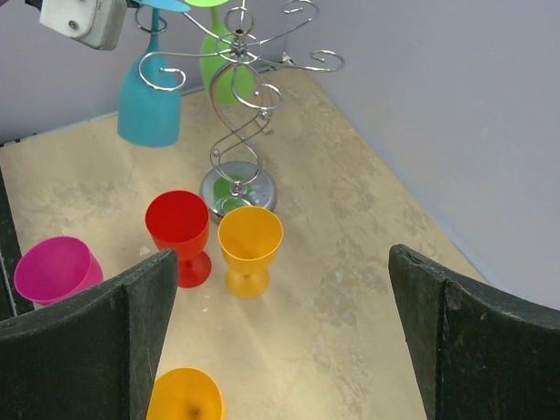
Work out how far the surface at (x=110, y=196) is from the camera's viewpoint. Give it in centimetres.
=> ~67.2cm
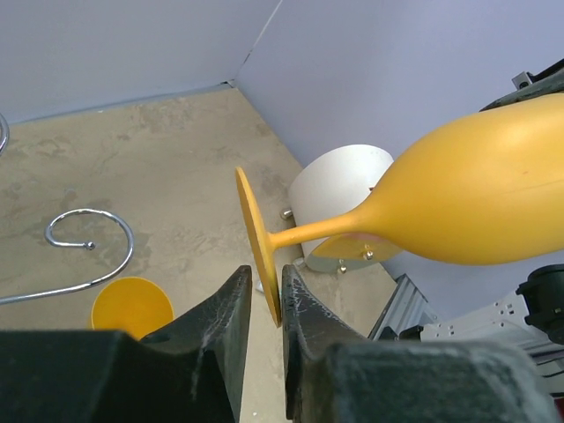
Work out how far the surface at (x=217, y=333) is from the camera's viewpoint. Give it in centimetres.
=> ~7.6cm
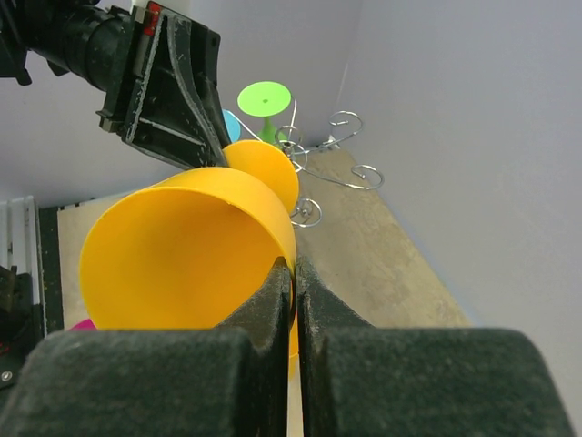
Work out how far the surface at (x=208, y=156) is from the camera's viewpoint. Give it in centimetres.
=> ~27.0cm
